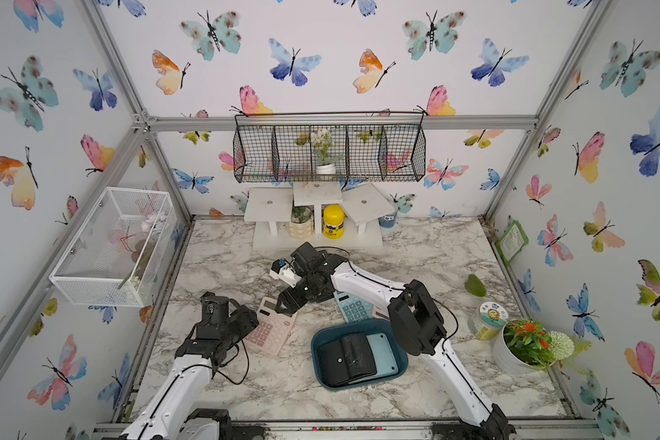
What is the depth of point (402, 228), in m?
1.204
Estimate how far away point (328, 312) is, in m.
0.977
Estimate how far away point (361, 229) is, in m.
1.150
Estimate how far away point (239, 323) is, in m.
0.785
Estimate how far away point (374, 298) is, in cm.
65.2
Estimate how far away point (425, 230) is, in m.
1.199
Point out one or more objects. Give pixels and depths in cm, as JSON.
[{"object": "blue can", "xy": [388, 221], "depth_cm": 116.8}, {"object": "cream bubble plant pot", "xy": [301, 225], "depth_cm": 110.0}, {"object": "yellow plastic jar", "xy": [333, 216], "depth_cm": 107.2}]
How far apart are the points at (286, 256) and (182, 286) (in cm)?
35.5
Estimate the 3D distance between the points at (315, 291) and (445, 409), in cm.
44.5
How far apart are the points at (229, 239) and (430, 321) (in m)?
0.792
